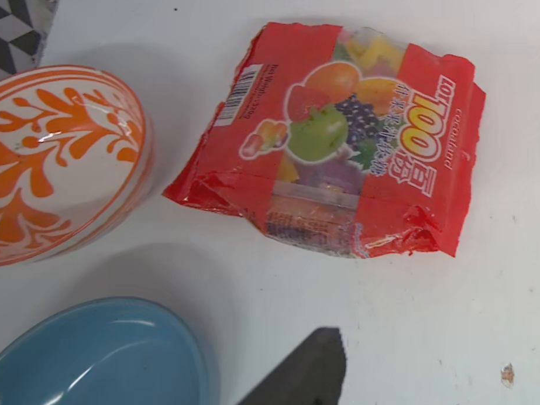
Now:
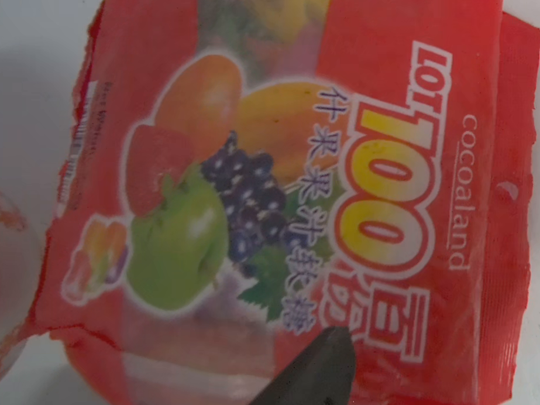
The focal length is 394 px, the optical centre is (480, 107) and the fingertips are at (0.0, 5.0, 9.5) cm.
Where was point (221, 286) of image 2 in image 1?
[340, 153]
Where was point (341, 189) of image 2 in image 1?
[404, 122]
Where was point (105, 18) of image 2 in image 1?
[264, 37]
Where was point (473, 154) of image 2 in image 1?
[458, 125]
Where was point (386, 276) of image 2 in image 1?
[420, 159]
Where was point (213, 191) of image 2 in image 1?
[341, 115]
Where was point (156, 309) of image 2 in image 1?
[302, 160]
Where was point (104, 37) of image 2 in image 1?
[263, 46]
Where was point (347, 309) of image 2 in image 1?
[401, 169]
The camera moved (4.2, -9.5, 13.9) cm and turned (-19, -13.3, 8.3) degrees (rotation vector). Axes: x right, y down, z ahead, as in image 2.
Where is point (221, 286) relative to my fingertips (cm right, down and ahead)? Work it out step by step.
Match in image 1: (340, 153)
Lens distortion: small
Without the rotation = (340, 153) rotated by (19, 13.3, -8.3) degrees = (435, 34)
Disparity in y = 34 - 286 = -252 px
Pixels from centre = 34 - 107 = -73 px
Depth = (focal length * move down - pixels from centre * move ahead) / disparity = (394 * (-9.5) - (-73) * 13.9) / (-252) = (-3743 - (-1014.7)) / (-252) = -2728.3 / (-252) = 10.8 cm
Right of the camera: about -7.2 cm
Down from the camera: about 4.6 cm
From the fingertips = (right, down, depth) - fingertips = (-7.2, 4.6, 10.8) - (0.0, 5.0, 9.5) = (-7.2, -0.4, 1.3) cm
Is that point where the fingertips would close? no
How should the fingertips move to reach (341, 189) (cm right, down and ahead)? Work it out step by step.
Match in image 1: (404, 122)
Lens distortion: small
Without the rotation = (404, 122) rotated by (19, 13.3, -8.3) degrees = (489, -7)
Disparity in y = -7 - 189 = -196 px
Pixels from centre = -7 - 107 = -114 px
Depth = (focal length * move down - pixels from centre * move ahead) / disparity = (394 * (-9.5) - (-114) * 13.9) / (-196) = (-3743 - (-1584.6)) / (-196) = -2158.4 / (-196) = 11.0 cm
Right of the camera = (x - centre x) * depth / focal length = (341 - 480) * 11.0 / 394 = -3.9 cm
Down from the camera = (y - centre y) * depth / focal length = (189 - 107) * 11.0 / 394 = 2.3 cm
From the fingertips = (right, down, depth) - fingertips = (-3.9, 2.3, 11.0) - (0.0, 5.0, 9.5) = (-3.9, -2.7, 1.5) cm
Is that point where the fingertips would close? no
